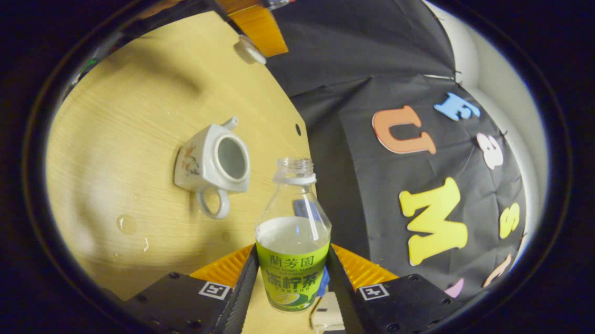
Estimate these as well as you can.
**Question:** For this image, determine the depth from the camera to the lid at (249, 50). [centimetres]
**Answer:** 12.2

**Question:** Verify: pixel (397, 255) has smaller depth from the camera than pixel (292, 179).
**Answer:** no

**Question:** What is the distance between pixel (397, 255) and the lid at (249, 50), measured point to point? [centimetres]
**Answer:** 77.1

